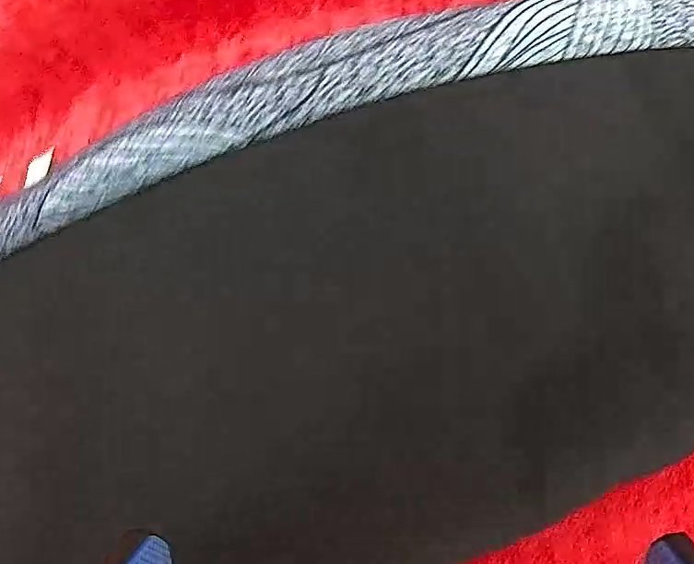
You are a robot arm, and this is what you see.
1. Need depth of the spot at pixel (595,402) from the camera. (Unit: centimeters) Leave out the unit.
15.0
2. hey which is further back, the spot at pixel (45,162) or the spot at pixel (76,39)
spot at pixel (45,162)
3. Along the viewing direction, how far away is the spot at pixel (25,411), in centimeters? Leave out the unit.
18.5
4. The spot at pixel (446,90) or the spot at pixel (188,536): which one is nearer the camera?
spot at pixel (188,536)
